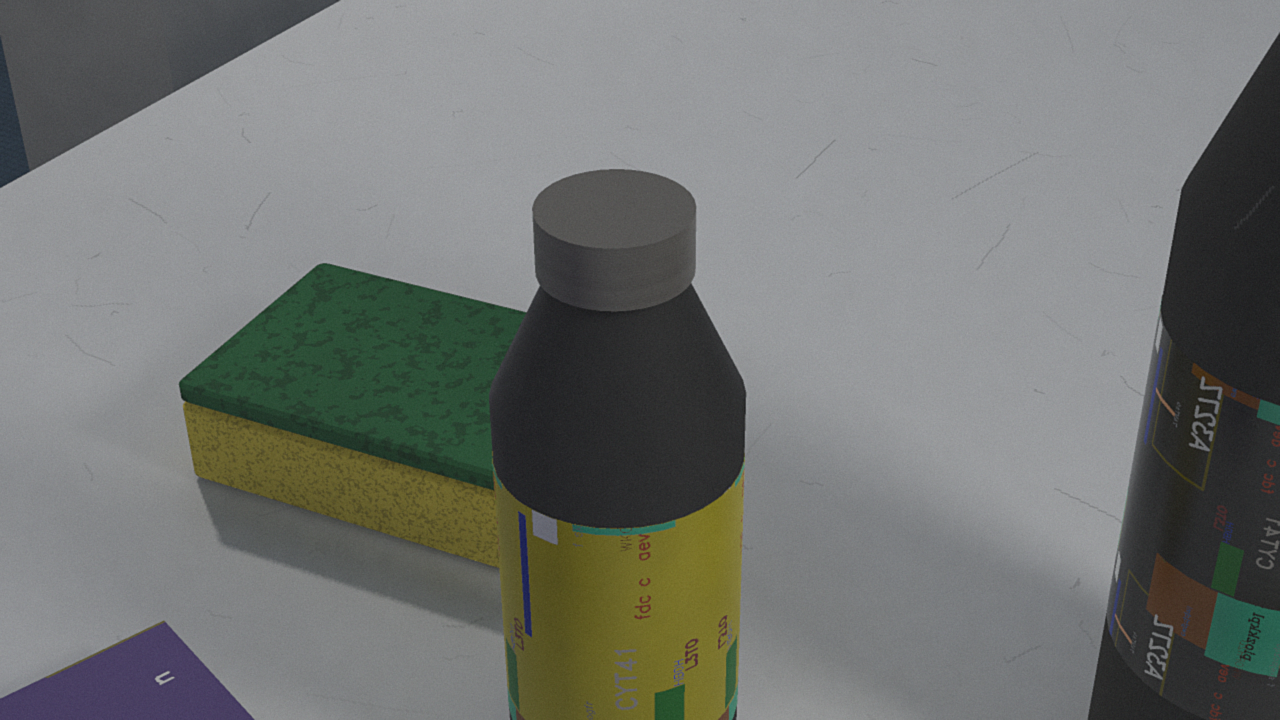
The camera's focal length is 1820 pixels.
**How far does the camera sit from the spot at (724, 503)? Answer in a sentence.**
The spot at (724, 503) appears at a camera distance of 35.2 cm.

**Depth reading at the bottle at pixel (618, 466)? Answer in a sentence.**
The distance between the lens and the bottle at pixel (618, 466) is 33.5 cm.

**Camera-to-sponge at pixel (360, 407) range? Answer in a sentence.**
The image puts the sponge at pixel (360, 407) at a depth of 46.2 cm.

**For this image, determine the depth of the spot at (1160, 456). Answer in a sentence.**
The image puts the spot at (1160, 456) at a depth of 34.2 cm.

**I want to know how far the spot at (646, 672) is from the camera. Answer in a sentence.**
The z-distance from the camera to the spot at (646, 672) is 36.3 cm.

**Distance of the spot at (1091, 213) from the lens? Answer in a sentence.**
In this image, the depth of the spot at (1091, 213) is roughly 60.7 cm.

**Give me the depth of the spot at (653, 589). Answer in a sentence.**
The z-distance from the camera to the spot at (653, 589) is 35.2 cm.

